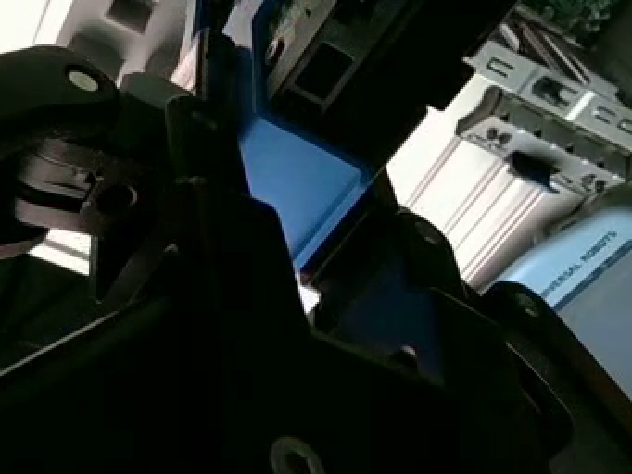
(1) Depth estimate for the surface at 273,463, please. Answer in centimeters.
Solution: The surface at 273,463 sits about 6.9cm away.
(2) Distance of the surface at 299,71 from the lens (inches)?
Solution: Depth: 5.0in.
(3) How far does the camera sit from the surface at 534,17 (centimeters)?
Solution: Roughly 46.1cm from the viewpoint.
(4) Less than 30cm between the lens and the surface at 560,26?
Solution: no
